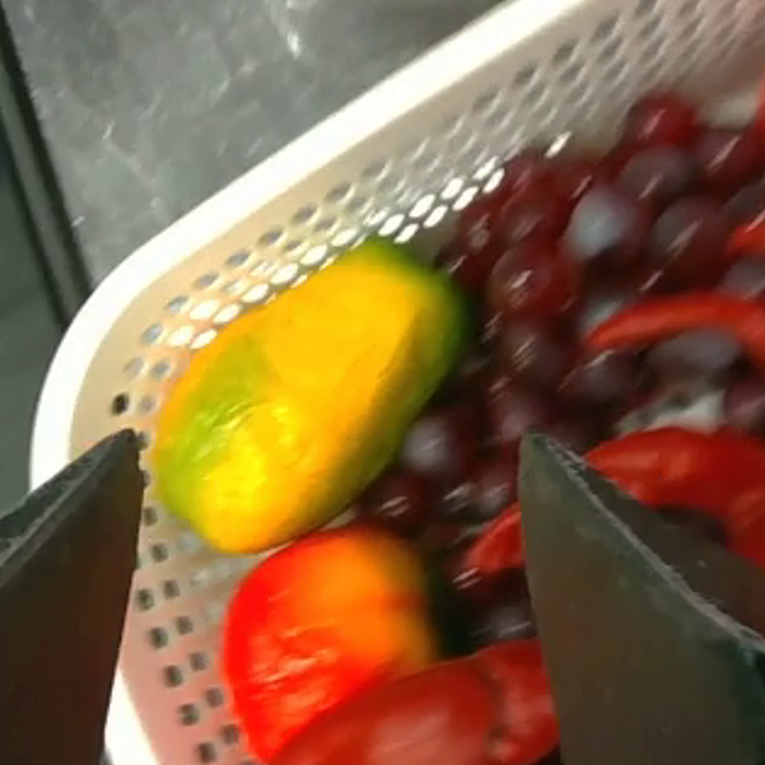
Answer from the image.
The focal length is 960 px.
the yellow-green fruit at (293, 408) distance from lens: 26 cm.
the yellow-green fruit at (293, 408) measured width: 6 cm.
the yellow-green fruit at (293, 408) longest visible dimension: 10 cm.
